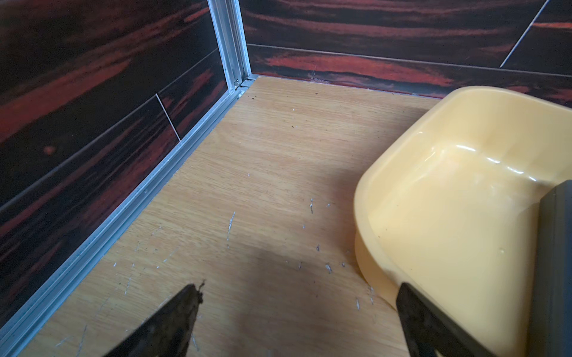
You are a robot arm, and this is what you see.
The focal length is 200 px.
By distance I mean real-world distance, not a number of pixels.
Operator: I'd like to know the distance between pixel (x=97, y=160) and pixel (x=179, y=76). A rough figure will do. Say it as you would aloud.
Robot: One hundred fifty-eight millimetres
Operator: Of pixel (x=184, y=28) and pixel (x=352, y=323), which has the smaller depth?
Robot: Pixel (x=352, y=323)
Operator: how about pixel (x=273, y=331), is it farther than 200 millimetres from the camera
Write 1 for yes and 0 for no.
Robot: 0
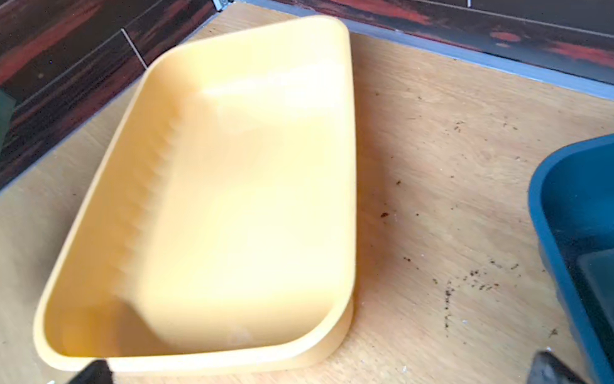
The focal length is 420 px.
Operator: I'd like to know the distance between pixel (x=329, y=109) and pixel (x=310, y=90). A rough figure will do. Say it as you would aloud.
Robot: Forty-two millimetres
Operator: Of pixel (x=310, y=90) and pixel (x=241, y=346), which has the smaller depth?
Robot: Pixel (x=241, y=346)
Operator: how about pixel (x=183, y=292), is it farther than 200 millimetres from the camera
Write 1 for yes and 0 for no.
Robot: 1
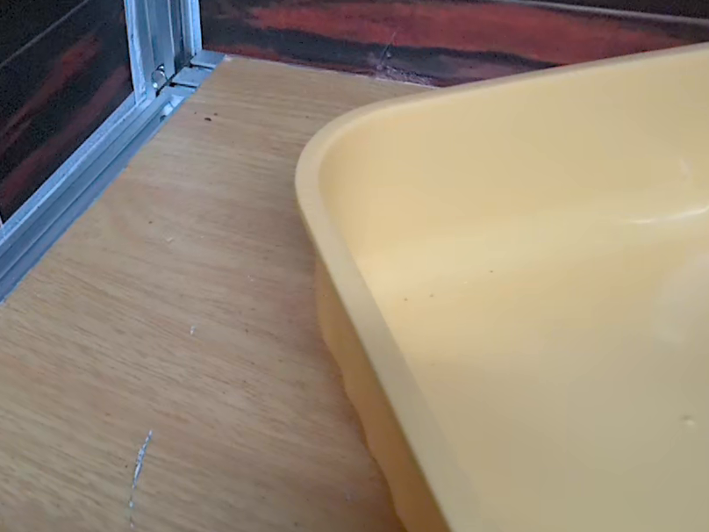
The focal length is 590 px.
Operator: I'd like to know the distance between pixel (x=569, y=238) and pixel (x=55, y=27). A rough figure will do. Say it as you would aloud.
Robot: Two hundred ninety-seven millimetres
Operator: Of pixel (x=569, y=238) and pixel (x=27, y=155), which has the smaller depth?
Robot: Pixel (x=569, y=238)
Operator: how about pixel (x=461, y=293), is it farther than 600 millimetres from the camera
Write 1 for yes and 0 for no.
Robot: 0
